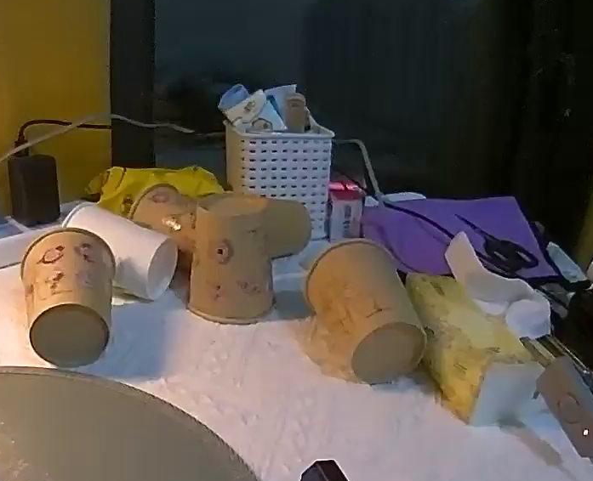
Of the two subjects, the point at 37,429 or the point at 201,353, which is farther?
the point at 201,353

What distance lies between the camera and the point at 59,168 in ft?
1.665

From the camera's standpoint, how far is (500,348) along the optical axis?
31.5cm

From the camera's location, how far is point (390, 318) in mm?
319

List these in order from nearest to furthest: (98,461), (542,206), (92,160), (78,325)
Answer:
(98,461) → (78,325) → (92,160) → (542,206)

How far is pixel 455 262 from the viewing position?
0.368 meters

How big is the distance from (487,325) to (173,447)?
221mm

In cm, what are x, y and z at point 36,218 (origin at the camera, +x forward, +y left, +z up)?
(47.3, 25.4, 2.7)

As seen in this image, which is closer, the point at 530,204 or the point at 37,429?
the point at 37,429

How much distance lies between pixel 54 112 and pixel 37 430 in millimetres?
345

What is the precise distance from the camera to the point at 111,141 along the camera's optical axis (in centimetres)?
54.5

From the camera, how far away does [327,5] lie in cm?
77.2

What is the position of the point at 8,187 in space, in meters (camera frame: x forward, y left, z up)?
(0.475, 0.287, 0.063)

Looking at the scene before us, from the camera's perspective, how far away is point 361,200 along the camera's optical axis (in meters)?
0.555

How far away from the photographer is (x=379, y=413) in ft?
1.025

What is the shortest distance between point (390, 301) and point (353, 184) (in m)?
0.282

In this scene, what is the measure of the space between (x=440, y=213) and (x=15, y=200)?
45.1cm

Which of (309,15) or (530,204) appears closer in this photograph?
(309,15)

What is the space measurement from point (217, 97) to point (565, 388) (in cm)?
57.0

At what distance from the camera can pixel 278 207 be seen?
19.35 inches

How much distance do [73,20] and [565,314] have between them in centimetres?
53.8

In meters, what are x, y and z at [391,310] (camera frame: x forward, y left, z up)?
(0.323, -0.060, -0.041)

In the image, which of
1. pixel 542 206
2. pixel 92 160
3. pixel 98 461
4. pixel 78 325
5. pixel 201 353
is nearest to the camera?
pixel 98 461
